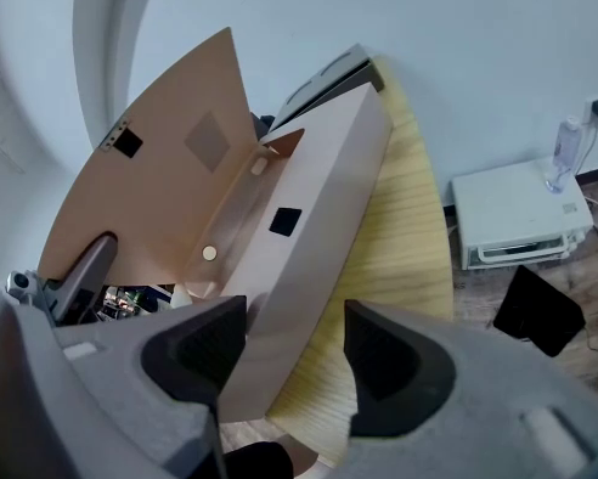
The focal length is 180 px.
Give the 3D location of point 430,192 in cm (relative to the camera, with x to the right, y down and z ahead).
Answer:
(9.7, -3.2, 11.5)

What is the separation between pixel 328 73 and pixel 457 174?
54.3cm

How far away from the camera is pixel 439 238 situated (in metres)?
0.101

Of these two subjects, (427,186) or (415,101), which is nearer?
(427,186)

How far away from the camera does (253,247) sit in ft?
0.410

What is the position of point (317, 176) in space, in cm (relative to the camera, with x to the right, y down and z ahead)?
(1.2, -4.0, 11.2)

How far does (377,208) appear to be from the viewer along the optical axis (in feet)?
0.476

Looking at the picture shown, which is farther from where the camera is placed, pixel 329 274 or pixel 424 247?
pixel 329 274

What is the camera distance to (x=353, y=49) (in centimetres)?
25.5

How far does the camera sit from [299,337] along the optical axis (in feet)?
0.382

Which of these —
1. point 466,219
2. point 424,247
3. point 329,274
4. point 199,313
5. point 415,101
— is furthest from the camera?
point 466,219

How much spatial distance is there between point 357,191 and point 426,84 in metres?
0.437

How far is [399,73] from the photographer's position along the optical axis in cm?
29.0

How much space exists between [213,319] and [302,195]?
85 millimetres

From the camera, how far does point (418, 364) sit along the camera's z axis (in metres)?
0.045

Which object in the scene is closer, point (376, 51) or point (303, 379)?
point (303, 379)

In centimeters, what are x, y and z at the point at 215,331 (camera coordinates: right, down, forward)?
(-3.3, 3.8, 6.8)

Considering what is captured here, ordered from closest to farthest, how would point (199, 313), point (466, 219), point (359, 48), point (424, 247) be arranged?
1. point (199, 313)
2. point (424, 247)
3. point (359, 48)
4. point (466, 219)

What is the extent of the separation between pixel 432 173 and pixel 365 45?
1.305 feet

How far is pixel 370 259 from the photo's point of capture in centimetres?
13.1

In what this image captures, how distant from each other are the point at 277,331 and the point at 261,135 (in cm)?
48.2

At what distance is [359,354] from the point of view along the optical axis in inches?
3.25

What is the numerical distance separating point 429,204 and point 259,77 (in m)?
0.542
